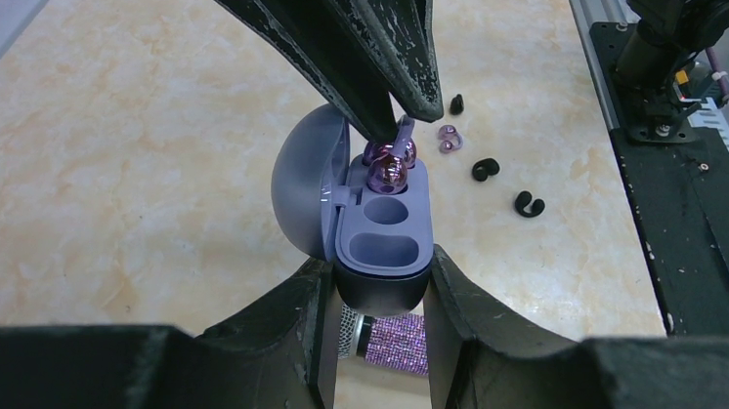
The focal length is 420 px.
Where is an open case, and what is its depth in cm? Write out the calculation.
Location: (381, 240)
Edge pixels: (274, 165), (430, 261)
Span in the image = √((430 − 274)² + (261 − 165)²) = 183 px
Physical span ≈ 4.9 cm
Distance from the camera = focal length × physical span / span in the image = 420 × 4.9 / 183 = 11.2 cm
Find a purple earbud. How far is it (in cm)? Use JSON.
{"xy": [387, 172], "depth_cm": 12.9}
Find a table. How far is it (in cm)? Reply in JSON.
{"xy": [107, 161], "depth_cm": 41.9}
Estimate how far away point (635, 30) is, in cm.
44.4
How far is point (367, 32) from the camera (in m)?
0.11
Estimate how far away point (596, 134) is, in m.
0.45
